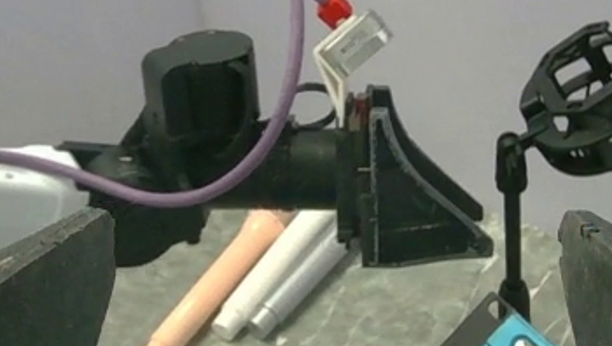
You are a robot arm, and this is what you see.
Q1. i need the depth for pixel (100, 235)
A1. 0.15 meters

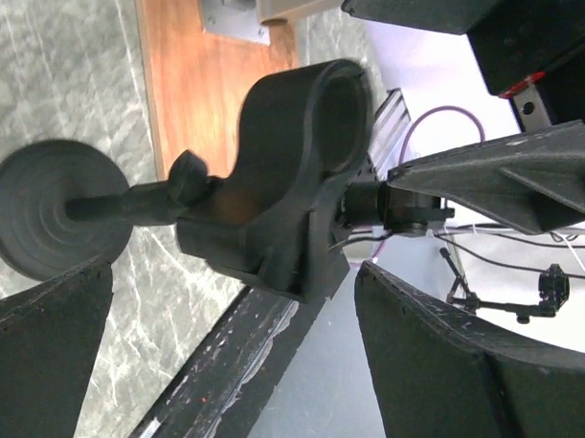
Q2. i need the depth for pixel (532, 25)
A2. 0.19 meters

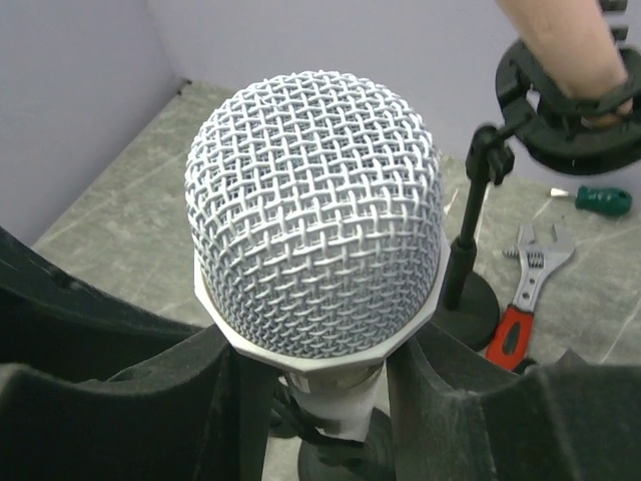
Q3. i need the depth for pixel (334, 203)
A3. 0.07 meters

